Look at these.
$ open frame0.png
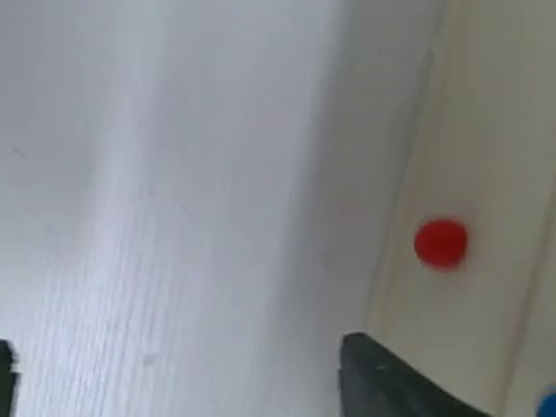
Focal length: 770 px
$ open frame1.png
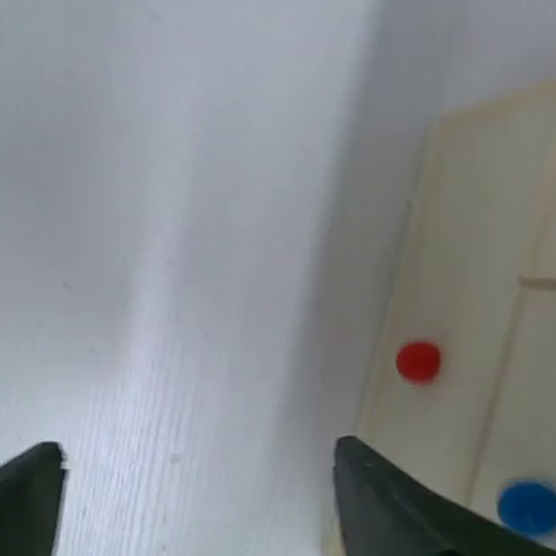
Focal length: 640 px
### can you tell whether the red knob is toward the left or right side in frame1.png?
right

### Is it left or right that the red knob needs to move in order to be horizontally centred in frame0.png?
left

